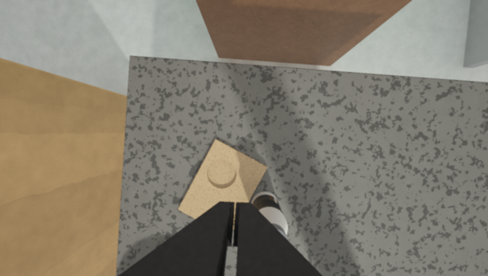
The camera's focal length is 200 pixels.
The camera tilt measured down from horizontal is 88 deg.
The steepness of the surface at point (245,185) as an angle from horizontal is 0 deg.
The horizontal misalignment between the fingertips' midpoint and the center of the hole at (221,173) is 3.5cm.
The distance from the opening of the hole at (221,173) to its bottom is 0.6cm.
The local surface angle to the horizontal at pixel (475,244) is 0 deg.
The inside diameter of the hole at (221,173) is 4.6cm.
